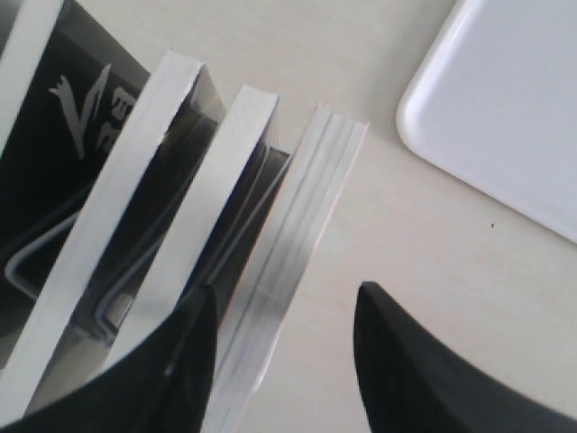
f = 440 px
Along the viewing direction, how far away is point (183, 23), in cm? Roughly is fine.
35 centimeters

checking depth order, point (569, 248) or point (235, 173) nearer the camera?
point (235, 173)

I'm checking: point (483, 150) further than 10 centimeters from the camera?
yes

For the log: distance between point (569, 248) and point (50, 290), in cm? Roughly is fine.
34 centimeters

Determine whether point (140, 196) is positioned farther from the camera than point (408, 96).
no

How far apart are point (140, 196) and point (235, 173) in real space, point to point, in cm? Roughly is fine.
3 centimeters

What's the range from the camera to point (50, 290), in cm? Roughly is fine.
13 centimeters

